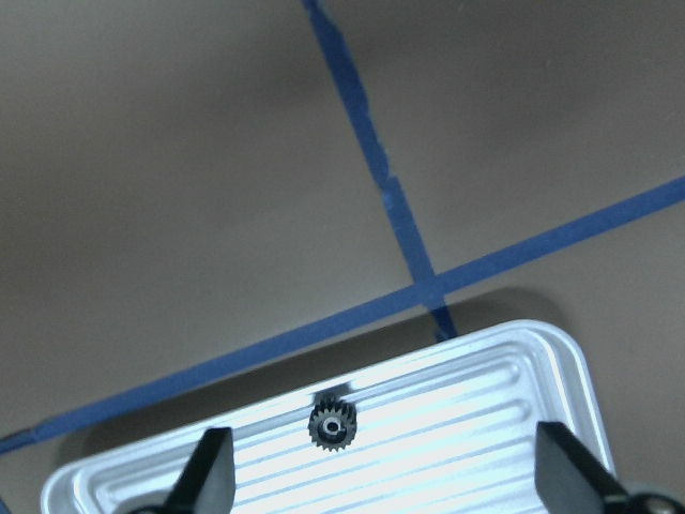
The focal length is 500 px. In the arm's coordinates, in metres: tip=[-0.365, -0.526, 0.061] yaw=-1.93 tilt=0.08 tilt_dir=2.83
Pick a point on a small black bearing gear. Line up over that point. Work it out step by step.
Small black bearing gear: at (334, 417)
Spot straight below the gripper: (370, 355)
Gap right in the picture ≈ -0.017 m
Gap up in the picture ≈ -0.023 m
Picture right, in the arm's axes = (cos(yaw), sin(yaw)) = (cos(-1.93), sin(-1.93)) = (-0.352, -0.936)
Picture up, in the arm's axes = (-sin(yaw), cos(yaw)) = (0.936, -0.352)
Move = gap right · picture right + gap up · picture up = -0.017 · (-0.352, -0.936) + (-0.023) · (0.936, -0.352) = (-0.016, 0.024) m
New position = tip + move = (-0.365, -0.526) + (-0.016, 0.024) = (-0.381, -0.502) m
Length of the move = √((-0.016)² + 0.024²) = 0.029 m
Lined up before the move (within 0.02 m)? 0.029 ≥ 0.02, so no
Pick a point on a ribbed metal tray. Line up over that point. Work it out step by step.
Ribbed metal tray: at (451, 411)
Spot straight below the gripper: (370, 355)
Gap right in the picture ≈ 0.037 m
Gap up in the picture ≈ -0.028 m
Picture right, in the arm's axes = (cos(yaw), sin(yaw)) = (cos(-1.93), sin(-1.93)) = (-0.352, -0.936)
Picture up, in the arm's axes = (-sin(yaw), cos(yaw)) = (0.936, -0.352)
Move = gap right · picture right + gap up · picture up = 0.037 · (-0.352, -0.936) + (-0.028) · (0.936, -0.352) = (-0.039, -0.025) m
New position = tip + move = (-0.365, -0.526) + (-0.039, -0.025) = (-0.404, -0.551) m
Length of the move = √((-0.039)² + (-0.025)²) = 0.046 m
Lined up before the move (within 0.02 m)? 0.046 ≥ 0.02, so no
